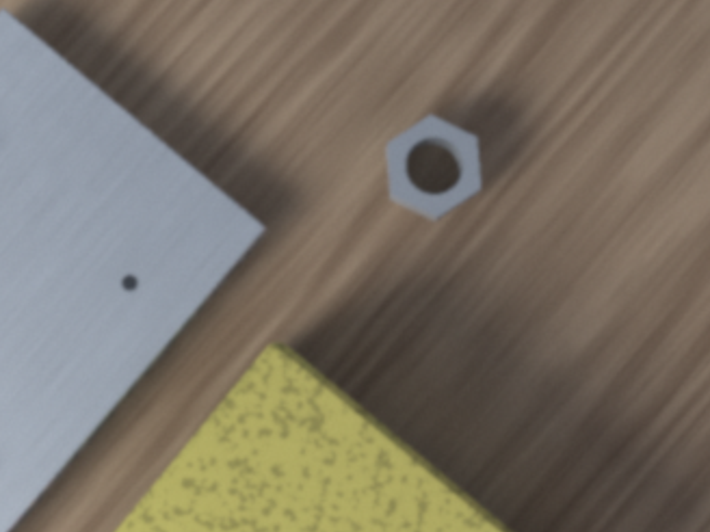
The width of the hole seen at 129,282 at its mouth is 0.2 inches.
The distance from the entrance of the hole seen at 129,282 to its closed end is 0.3 inches.
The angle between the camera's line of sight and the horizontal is 86 degrees.
